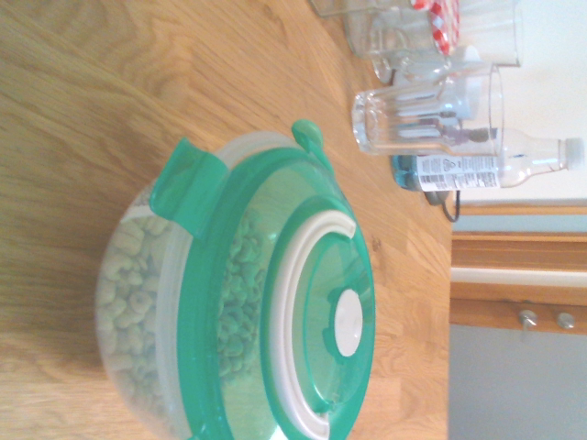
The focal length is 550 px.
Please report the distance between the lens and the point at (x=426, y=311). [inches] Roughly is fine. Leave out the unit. 31
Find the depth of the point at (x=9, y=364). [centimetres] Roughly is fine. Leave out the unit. 24
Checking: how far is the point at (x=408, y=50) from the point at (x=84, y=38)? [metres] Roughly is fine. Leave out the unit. 0.36
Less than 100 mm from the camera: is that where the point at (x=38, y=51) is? No.
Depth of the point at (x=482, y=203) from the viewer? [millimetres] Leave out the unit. 1101
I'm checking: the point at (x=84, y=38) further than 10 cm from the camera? Yes.
